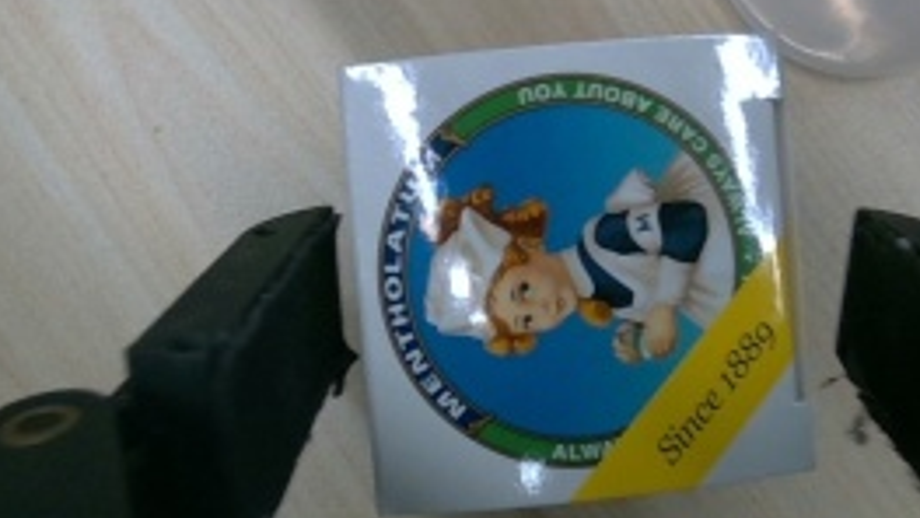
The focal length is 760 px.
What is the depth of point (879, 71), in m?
0.141
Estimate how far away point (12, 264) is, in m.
0.132
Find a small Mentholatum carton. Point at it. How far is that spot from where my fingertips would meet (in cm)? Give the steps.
Where the fingertips would meet: at (587, 253), depth: about 11.2 cm
Small Mentholatum carton: at (571, 218), depth: about 7.4 cm
Forward = object depth - fingertip depth = 7.4 - 11.2 = -3.8 cm
Right of the fingertips: about -0.5 cm
Down from the fingertips: about -0.6 cm
Total distance = sqrt(forward^2 + right^2 + down^2) = sqrt((-3.8)^2 + (-0.5)^2 + (-0.6)^2) = 3.9 cm
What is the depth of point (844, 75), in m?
0.140
